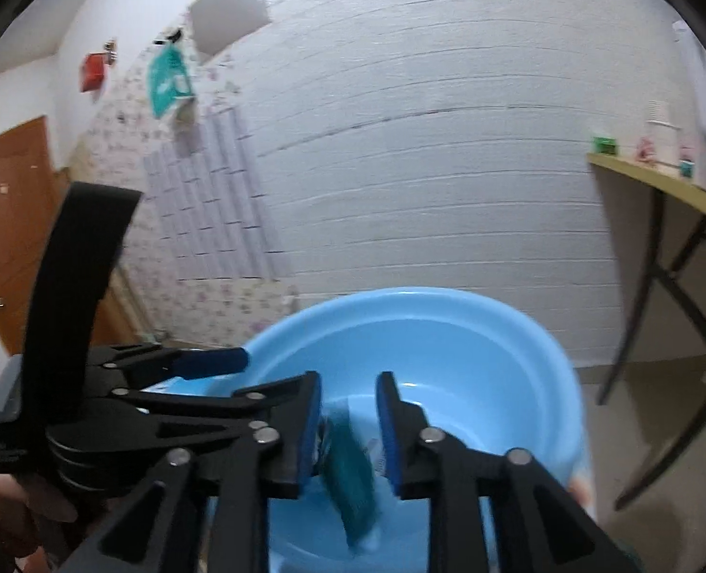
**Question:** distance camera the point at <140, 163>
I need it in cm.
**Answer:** 91 centimetres

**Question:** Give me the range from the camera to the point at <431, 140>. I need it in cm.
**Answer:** 60 centimetres

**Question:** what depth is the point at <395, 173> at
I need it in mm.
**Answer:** 674 millimetres

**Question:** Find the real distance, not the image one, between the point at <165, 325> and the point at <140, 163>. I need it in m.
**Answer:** 0.95 metres

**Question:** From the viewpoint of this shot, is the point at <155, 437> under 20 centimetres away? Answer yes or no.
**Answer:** yes

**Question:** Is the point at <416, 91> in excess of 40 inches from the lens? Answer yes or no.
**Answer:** no

